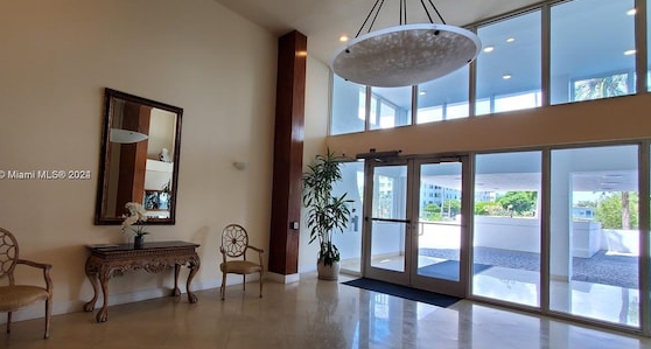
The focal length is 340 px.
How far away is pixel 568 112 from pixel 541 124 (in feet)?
1.02

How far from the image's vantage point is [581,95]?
174 inches

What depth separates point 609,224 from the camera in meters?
4.19

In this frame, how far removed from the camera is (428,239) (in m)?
5.54

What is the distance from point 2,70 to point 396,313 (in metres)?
5.02

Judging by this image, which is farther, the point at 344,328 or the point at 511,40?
the point at 511,40

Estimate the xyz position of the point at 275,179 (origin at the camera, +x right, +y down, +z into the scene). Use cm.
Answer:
(-89, 8, 595)

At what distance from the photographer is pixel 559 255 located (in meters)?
4.48

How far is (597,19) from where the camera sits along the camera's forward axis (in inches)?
177

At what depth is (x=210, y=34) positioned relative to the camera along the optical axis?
5083 mm

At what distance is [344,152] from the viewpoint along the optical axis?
661 cm

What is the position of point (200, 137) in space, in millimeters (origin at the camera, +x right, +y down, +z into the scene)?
(-1867, -553, 4932)

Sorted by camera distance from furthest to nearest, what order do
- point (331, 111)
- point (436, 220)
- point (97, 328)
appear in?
point (331, 111) > point (436, 220) > point (97, 328)

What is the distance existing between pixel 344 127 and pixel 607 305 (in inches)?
188

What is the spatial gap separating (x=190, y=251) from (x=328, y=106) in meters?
4.07

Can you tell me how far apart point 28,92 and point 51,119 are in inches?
12.6

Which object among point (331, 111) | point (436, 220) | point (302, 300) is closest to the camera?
point (302, 300)

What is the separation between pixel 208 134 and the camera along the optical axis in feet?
16.5

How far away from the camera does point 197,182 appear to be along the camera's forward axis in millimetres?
4890

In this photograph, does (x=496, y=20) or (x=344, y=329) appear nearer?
(x=344, y=329)

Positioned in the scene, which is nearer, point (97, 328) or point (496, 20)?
point (97, 328)

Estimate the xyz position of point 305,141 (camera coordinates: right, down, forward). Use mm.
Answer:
(-402, -630, 6489)

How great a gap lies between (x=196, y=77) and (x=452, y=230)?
14.9 feet
